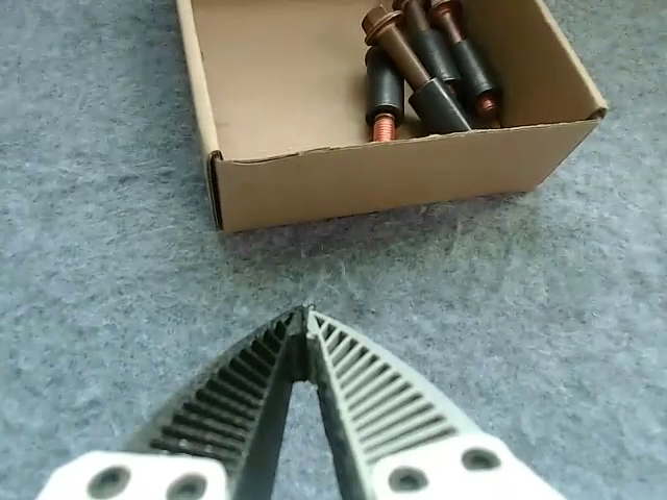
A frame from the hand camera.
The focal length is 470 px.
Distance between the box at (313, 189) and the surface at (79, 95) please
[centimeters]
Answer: roughly 12.2 cm
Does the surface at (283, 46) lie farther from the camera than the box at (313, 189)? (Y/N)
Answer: Y
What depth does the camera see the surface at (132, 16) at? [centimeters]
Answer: roughly 23.8 cm
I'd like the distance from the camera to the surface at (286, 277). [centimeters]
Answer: roughly 18.7 cm
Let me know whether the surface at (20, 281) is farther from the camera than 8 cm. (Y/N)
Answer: Y
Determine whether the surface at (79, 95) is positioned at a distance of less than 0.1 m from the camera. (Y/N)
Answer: N
